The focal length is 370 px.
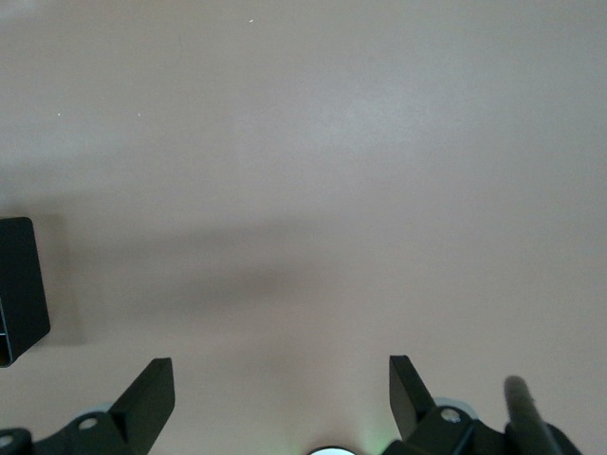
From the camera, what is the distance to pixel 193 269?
66.3cm

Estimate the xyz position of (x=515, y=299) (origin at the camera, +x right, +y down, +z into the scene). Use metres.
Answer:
(0.378, 0.126, 0.657)

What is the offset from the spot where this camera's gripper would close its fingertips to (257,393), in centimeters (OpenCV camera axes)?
(-8.2, 25.8, 54.0)

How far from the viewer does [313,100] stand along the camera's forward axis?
0.606 metres

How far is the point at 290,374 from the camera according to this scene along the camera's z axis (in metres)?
0.694

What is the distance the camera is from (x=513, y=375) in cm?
68.3

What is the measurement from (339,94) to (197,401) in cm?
62.7

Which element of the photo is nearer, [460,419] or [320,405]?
[460,419]

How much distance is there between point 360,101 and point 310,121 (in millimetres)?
89

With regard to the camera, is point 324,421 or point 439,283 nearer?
point 439,283

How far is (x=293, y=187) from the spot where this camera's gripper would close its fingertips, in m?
0.487

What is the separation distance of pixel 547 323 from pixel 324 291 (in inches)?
16.20

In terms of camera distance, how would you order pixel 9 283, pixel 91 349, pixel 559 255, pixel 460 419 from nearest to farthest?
1. pixel 460 419
2. pixel 9 283
3. pixel 559 255
4. pixel 91 349

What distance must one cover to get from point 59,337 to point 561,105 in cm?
98.5

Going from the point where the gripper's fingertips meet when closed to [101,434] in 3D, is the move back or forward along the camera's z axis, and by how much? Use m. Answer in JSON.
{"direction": "back", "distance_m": 0.065}

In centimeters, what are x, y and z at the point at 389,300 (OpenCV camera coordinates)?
(15.1, 13.0, 66.4)

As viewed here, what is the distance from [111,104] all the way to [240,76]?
225 mm

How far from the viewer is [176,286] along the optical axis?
66.9cm

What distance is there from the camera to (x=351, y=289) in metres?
0.661

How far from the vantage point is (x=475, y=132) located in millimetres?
609

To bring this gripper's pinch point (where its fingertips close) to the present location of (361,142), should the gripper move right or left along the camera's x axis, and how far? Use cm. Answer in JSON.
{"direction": "right", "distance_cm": 10.5}

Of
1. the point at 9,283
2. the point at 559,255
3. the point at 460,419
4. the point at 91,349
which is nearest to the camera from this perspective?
the point at 460,419

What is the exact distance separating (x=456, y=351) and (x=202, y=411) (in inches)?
19.72

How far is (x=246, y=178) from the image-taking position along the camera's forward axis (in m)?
0.632

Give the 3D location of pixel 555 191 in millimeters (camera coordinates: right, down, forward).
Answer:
(427, -63, 622)

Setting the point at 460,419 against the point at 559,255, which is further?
the point at 559,255

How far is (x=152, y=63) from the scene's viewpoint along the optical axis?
1.975ft
